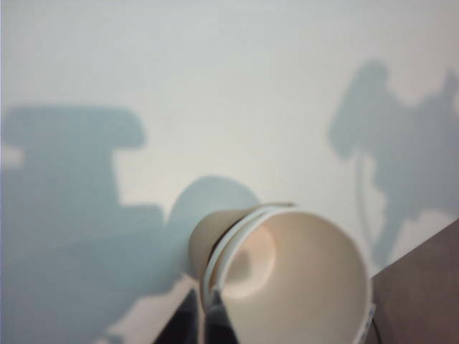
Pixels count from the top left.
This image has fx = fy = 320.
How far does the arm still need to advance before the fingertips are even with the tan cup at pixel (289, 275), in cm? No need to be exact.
Estimated 8cm.
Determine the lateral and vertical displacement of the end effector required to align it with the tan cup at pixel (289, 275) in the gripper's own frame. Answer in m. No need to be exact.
Move 0.04m to the right and 0.08m down.
